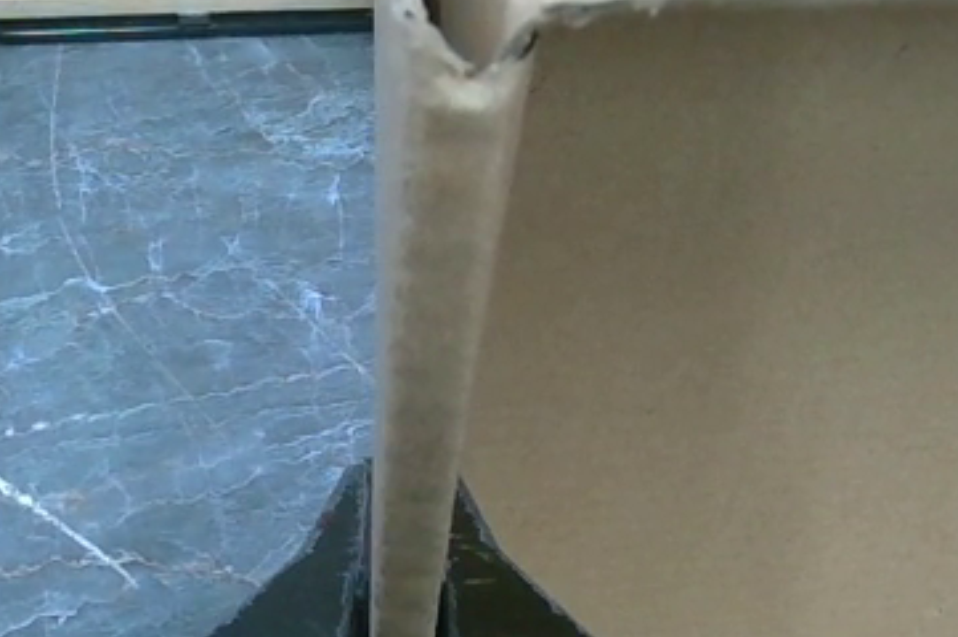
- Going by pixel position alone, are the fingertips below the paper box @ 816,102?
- Yes.
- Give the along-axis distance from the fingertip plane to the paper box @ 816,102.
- Still 35mm.
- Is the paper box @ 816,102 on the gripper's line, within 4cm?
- no
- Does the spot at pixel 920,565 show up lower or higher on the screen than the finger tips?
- The spot at pixel 920,565 is lower in the 2D image.
